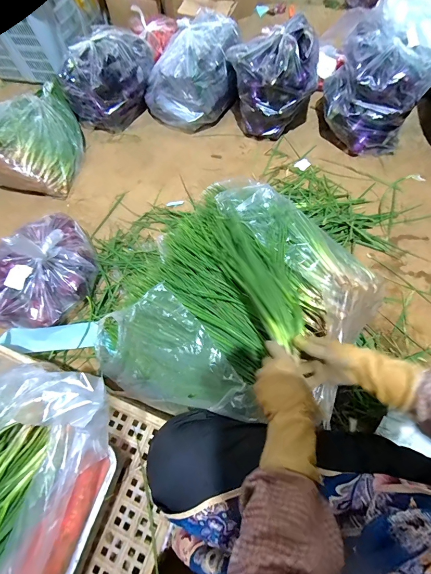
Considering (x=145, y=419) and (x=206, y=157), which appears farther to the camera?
(x=206, y=157)

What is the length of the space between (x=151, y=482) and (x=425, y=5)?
1682mm

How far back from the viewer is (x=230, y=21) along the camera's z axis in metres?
1.170

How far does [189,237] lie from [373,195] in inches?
28.39

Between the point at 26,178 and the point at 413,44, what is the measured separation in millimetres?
1430

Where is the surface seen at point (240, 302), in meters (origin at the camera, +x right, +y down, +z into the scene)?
(0.056, 0.034, 0.651)

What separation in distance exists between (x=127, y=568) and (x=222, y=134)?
1361 mm

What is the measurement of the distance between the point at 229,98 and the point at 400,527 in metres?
1.403

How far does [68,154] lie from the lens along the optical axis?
1.113 m

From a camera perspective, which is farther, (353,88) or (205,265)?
(353,88)

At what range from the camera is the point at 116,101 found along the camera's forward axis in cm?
116.8

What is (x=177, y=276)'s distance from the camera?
70.2cm

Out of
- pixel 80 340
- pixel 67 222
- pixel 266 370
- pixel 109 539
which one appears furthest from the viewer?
pixel 67 222

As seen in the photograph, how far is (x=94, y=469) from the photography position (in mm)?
504

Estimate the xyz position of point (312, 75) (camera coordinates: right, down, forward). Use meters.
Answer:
(0.341, -0.743, 1.030)

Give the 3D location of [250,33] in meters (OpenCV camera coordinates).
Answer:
(0.198, -1.430, 1.649)

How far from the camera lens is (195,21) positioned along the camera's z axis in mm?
1188

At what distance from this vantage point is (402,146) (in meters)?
1.118

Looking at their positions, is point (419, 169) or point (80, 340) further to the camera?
point (419, 169)

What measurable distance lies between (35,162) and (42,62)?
673 mm

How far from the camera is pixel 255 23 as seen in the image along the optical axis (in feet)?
5.376

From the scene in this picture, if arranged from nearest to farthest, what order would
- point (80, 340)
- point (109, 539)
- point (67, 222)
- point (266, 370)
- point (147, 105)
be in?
1. point (266, 370)
2. point (109, 539)
3. point (80, 340)
4. point (67, 222)
5. point (147, 105)

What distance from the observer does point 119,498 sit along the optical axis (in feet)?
1.810
